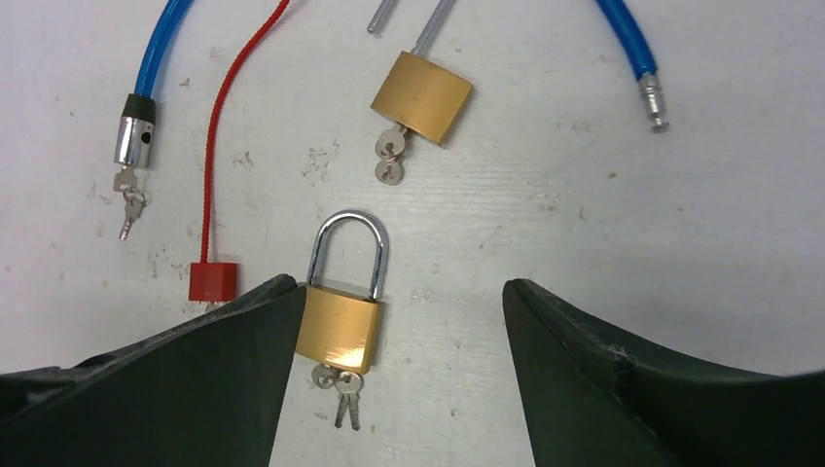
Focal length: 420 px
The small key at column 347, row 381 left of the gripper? yep
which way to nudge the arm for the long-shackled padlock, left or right left
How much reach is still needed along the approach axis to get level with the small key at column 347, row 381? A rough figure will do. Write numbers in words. three centimetres
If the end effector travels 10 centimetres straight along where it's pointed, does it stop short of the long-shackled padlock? nope
